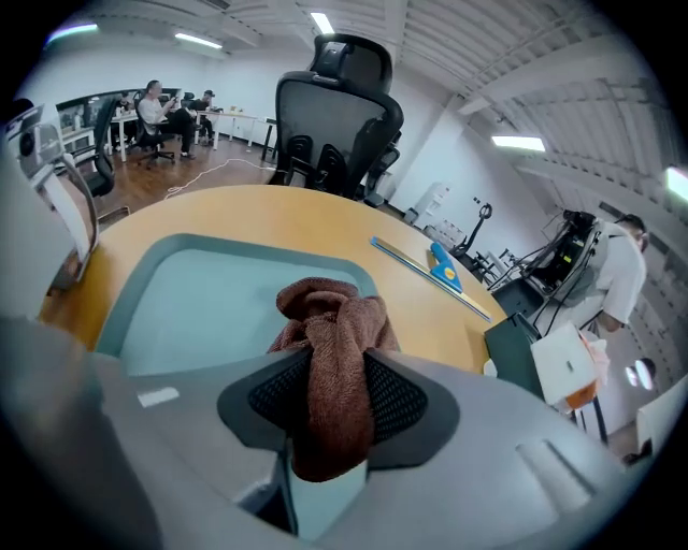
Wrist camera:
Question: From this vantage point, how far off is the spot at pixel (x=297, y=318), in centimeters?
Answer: Approx. 12.2 cm.

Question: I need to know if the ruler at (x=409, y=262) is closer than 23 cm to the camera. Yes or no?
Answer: No.

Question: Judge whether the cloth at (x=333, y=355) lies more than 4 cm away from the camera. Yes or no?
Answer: Yes.

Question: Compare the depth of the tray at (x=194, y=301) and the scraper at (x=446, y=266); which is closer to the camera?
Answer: The tray.

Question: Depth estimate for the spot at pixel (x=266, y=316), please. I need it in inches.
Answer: Approx. 5.0 in.

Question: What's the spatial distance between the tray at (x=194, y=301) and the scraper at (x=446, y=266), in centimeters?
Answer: Approx. 40.5 cm.

